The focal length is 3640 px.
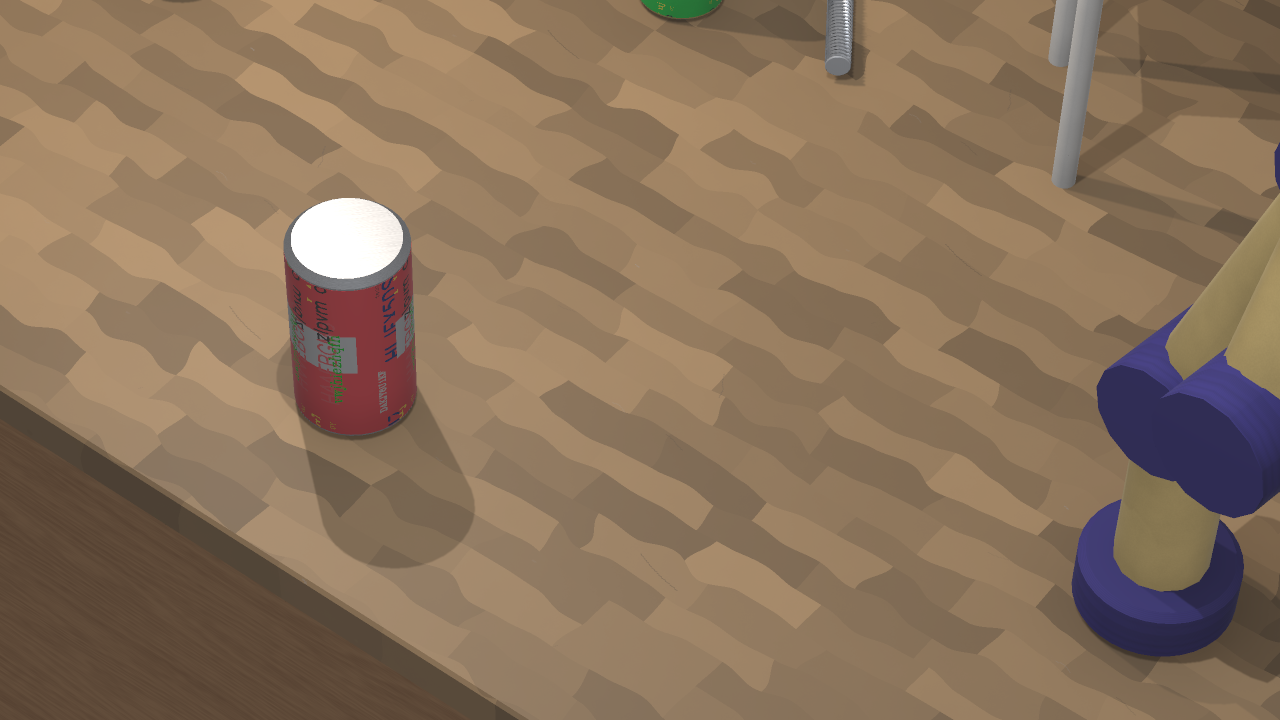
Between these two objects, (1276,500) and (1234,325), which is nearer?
(1234,325)

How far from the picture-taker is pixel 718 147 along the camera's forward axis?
2.10 m

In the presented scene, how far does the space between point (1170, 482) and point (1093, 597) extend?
9.5 centimetres

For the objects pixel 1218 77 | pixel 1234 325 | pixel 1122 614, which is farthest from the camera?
pixel 1218 77

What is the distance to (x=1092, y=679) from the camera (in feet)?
6.07

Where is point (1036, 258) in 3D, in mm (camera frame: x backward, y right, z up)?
(-2048, 223, 57)

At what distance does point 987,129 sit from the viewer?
211.7cm

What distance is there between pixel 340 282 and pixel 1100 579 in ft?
1.36

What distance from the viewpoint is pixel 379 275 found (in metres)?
1.86

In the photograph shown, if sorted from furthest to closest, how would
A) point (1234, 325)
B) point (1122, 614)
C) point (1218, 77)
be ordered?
point (1218, 77)
point (1122, 614)
point (1234, 325)

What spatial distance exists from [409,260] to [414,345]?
7.0 centimetres

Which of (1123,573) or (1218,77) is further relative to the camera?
(1218,77)

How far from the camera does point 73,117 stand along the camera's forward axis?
83.02 inches

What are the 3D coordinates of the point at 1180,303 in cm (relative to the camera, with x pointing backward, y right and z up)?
(-202.7, 30.1, 3.1)

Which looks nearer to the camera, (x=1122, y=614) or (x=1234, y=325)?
(x=1234, y=325)

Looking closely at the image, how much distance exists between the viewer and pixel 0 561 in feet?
9.43

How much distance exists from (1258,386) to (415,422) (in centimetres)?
52.9

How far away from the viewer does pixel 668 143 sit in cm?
210.4

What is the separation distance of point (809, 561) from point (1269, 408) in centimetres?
36.3

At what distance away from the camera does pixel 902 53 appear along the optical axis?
2.16 meters

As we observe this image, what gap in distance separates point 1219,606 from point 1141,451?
0.12 m

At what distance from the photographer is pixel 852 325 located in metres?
2.01

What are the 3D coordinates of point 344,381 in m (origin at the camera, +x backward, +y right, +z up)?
(-1.912, -0.155, -0.011)
